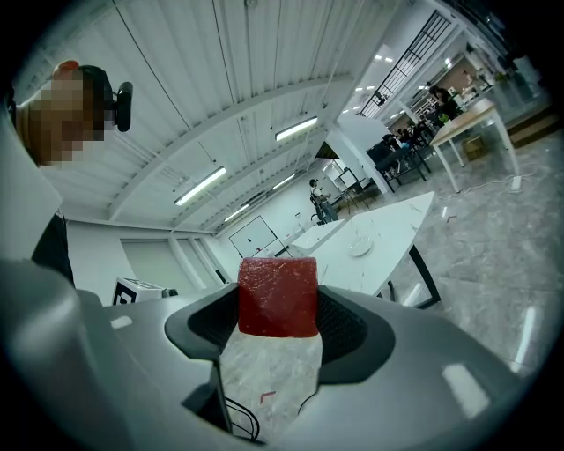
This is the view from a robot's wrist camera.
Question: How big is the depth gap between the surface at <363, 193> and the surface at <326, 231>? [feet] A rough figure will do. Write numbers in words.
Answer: Seven feet

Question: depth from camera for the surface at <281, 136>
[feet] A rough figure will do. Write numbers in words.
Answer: Nine feet

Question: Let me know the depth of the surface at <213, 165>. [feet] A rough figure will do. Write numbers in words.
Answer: Eight feet

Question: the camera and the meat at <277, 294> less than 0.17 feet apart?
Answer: No

